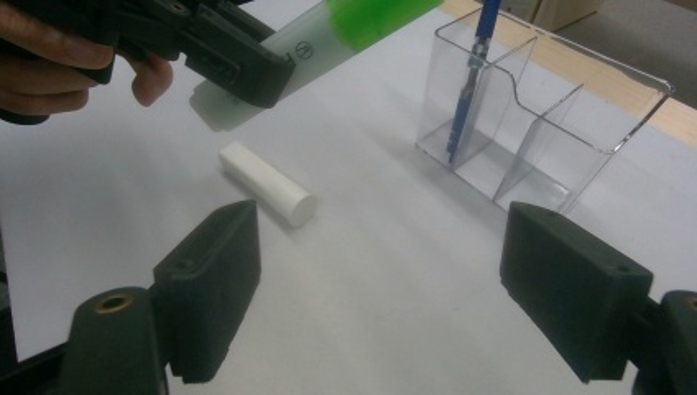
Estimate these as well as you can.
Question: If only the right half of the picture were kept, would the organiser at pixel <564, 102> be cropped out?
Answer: no

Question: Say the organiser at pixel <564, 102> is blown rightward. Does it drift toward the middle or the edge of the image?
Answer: the edge

